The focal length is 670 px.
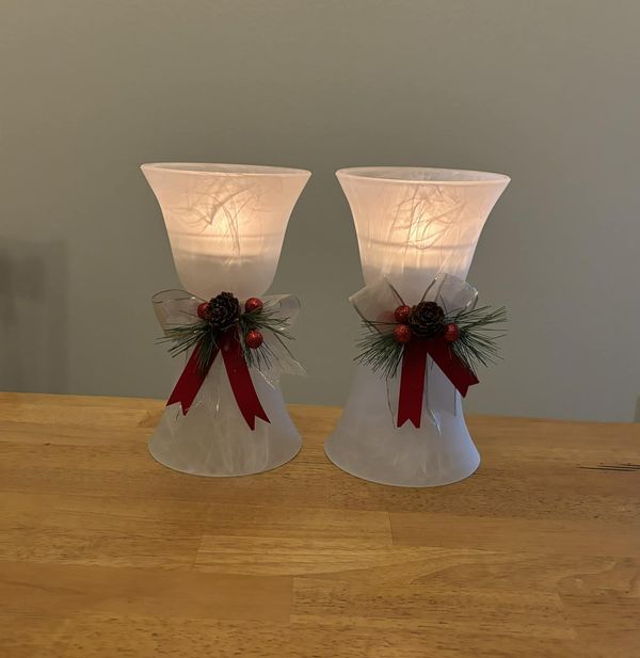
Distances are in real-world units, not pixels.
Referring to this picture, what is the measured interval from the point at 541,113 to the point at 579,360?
354 millimetres

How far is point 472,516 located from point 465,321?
0.56 ft

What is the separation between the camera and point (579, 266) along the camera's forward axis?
36.4 inches

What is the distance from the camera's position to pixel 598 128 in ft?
2.82

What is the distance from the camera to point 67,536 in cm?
53

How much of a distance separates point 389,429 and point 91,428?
33cm

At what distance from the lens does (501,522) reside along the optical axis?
1.90 feet

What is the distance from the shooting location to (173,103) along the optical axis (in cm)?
86

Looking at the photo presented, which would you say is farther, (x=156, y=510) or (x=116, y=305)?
(x=116, y=305)

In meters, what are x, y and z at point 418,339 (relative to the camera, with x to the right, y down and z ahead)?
(0.09, 0.01, 0.60)

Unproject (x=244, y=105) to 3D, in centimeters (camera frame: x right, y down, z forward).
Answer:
(-10, -28, 85)

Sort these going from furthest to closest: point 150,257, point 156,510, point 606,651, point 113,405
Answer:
1. point 150,257
2. point 113,405
3. point 156,510
4. point 606,651

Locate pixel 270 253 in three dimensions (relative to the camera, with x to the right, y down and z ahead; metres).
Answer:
(-0.05, -0.07, 0.63)

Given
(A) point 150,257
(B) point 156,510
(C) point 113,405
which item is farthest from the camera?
(A) point 150,257

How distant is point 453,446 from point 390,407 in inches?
3.0

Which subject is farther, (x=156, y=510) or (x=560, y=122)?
(x=560, y=122)

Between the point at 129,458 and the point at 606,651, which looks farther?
the point at 129,458

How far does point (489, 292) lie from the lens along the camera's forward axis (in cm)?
93

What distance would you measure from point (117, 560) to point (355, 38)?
65cm

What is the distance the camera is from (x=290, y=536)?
1.79 ft

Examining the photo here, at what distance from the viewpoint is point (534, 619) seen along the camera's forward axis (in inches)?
18.2

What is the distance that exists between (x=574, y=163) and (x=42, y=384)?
0.82 m

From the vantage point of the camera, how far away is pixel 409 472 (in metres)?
0.63
